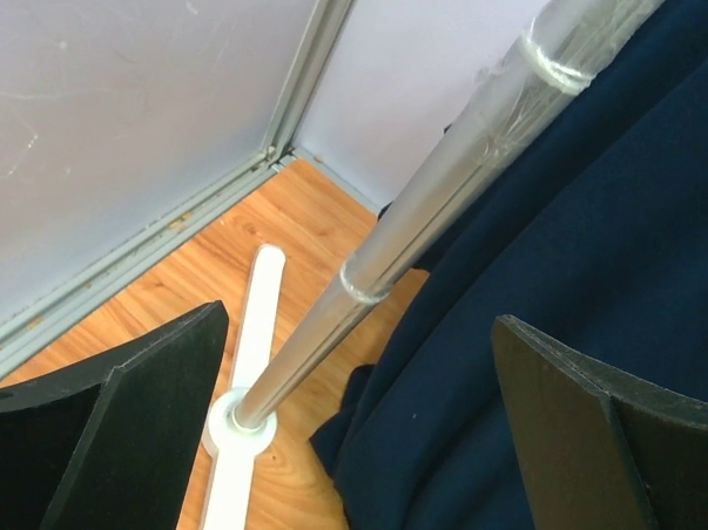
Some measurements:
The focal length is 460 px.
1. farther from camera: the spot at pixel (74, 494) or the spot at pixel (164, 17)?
The spot at pixel (164, 17).
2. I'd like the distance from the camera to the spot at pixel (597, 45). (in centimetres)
10.6 centimetres.
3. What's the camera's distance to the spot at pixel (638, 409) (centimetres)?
7.2 centimetres.
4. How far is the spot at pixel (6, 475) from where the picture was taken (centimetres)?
6.0 centimetres.
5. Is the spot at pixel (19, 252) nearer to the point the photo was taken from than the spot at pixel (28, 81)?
No.
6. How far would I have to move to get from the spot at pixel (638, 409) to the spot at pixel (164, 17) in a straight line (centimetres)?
36.2 centimetres.
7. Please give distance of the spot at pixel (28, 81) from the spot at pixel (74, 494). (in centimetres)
27.5 centimetres.
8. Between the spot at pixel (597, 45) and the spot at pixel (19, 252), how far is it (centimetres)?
40.4 centimetres.
